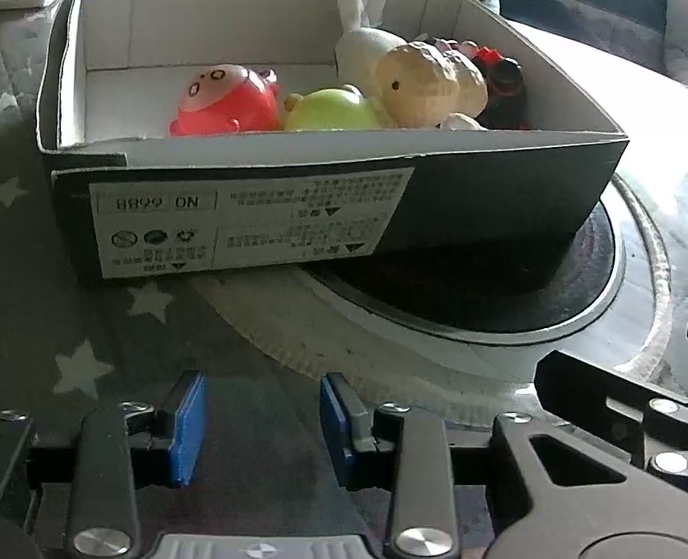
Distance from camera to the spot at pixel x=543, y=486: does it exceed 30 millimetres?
yes

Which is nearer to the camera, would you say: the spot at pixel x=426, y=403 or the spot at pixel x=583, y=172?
the spot at pixel x=426, y=403

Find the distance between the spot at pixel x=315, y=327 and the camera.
roughly 226 millimetres

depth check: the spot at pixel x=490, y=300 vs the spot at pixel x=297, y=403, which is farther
the spot at pixel x=490, y=300

